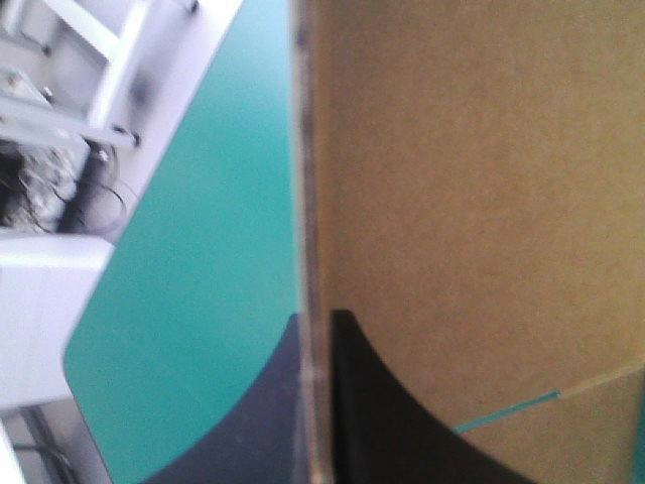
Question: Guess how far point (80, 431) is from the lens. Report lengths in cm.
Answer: About 184.5 centimeters from the camera.

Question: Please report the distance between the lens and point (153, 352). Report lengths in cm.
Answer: 55.1 centimeters or so.

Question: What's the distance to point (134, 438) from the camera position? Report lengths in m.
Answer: 0.554 meters, roughly.

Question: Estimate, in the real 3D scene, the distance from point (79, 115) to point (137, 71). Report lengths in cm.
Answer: They're about 28.7 centimeters apart.

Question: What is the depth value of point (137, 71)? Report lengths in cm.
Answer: 201.7 centimeters.

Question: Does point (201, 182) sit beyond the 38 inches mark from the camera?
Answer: No

